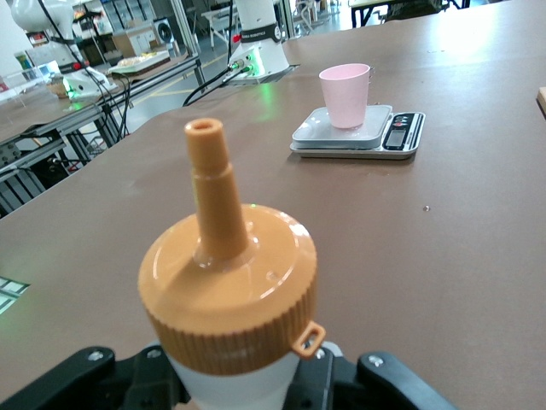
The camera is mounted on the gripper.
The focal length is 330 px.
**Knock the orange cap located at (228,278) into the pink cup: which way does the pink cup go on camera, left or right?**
right

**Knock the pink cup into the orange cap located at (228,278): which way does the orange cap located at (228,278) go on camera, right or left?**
left

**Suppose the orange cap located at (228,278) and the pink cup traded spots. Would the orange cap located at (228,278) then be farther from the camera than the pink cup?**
yes

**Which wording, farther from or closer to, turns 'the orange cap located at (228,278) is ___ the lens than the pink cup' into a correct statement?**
closer to

